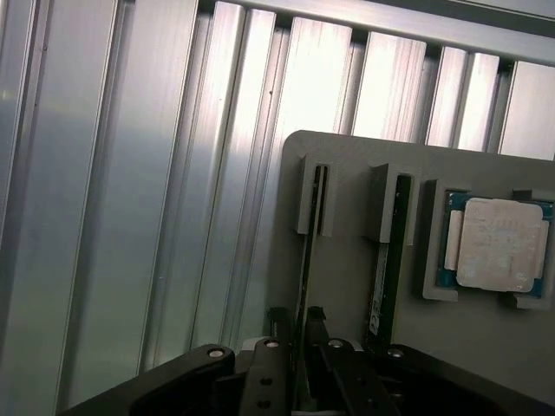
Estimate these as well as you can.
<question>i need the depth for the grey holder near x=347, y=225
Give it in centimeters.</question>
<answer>16.9 cm</answer>
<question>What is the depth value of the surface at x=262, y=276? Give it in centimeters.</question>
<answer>17.6 cm</answer>
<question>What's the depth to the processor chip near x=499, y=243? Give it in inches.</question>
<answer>6.2 in</answer>
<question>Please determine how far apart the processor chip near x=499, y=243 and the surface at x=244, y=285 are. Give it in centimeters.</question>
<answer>12.4 cm</answer>
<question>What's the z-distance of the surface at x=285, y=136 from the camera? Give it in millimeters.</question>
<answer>174 mm</answer>
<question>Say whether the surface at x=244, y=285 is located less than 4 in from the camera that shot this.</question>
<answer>no</answer>
